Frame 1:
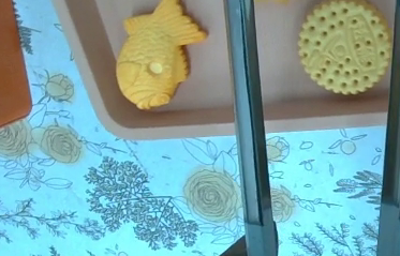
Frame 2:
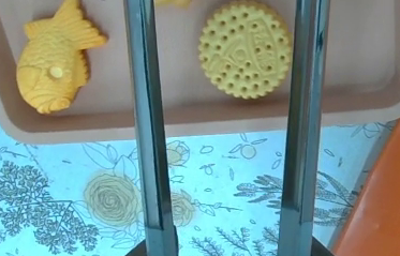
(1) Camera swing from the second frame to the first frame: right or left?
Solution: left
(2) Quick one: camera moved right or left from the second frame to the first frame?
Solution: left
